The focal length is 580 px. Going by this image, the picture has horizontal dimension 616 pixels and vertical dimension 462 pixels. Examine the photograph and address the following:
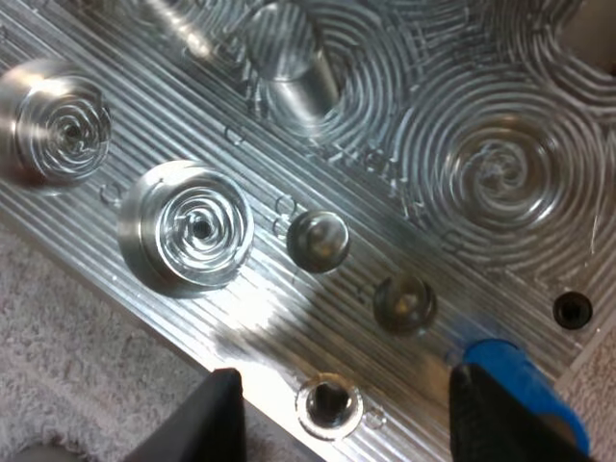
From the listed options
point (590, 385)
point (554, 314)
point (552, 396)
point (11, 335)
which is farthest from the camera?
point (11, 335)

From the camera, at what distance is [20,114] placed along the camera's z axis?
0.180m

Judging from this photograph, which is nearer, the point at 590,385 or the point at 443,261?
the point at 443,261

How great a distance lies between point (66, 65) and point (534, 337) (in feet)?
0.514

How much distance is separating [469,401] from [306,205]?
85 mm

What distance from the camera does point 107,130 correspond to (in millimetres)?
176

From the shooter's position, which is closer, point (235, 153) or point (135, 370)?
point (235, 153)

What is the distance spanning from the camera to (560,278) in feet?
0.531

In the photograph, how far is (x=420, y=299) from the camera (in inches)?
6.54

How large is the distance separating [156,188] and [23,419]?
0.432 feet

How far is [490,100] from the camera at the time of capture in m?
0.163

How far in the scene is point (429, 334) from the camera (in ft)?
0.545

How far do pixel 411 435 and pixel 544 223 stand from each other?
0.070m

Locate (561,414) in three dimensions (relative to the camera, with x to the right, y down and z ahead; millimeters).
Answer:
(49, 34, 117)

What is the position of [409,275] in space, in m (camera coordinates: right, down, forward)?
(0.027, 0.010, 0.166)

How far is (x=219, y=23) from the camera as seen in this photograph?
17.0 centimetres

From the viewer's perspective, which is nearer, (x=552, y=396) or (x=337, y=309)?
(x=552, y=396)

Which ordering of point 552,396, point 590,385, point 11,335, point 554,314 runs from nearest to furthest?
point 552,396, point 554,314, point 590,385, point 11,335

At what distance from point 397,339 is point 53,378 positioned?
15.1cm

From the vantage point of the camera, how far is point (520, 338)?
163 millimetres

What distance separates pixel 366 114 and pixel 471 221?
0.139 ft

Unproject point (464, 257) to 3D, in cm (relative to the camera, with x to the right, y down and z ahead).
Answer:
(4.2, 0.5, 16.4)

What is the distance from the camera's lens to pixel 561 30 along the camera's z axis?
0.161 metres
